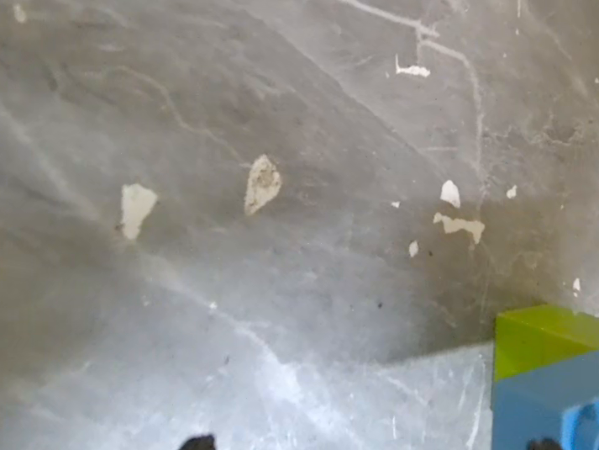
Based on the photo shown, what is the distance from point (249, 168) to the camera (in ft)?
0.45

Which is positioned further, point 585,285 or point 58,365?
point 585,285

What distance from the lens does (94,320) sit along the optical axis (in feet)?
0.40

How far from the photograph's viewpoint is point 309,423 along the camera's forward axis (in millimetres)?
154

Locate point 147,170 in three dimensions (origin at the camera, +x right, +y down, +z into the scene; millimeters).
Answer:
(-31, -12, 123)

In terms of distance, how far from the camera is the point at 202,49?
126 millimetres

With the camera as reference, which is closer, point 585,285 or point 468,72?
point 468,72

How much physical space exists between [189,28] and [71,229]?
4.6 cm

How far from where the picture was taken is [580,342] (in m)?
0.16

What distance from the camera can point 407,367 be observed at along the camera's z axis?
171 mm

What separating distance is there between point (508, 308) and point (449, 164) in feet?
0.18

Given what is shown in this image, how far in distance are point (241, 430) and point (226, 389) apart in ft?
0.04

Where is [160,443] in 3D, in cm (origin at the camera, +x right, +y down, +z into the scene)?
(-2.9, 4.3, 13.3)

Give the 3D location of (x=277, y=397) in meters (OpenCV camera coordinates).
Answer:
(-0.004, 0.039, 0.147)

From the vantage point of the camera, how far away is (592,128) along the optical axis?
21.2 cm

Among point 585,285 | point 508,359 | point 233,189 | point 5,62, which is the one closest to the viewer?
point 5,62

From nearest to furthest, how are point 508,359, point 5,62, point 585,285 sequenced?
point 5,62
point 508,359
point 585,285

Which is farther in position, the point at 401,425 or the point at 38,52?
the point at 401,425

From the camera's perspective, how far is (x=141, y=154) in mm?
123

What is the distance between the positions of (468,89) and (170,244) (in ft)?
0.34

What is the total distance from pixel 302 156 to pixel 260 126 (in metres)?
0.01

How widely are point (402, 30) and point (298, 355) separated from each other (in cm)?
8.8

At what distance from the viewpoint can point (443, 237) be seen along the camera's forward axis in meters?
0.17
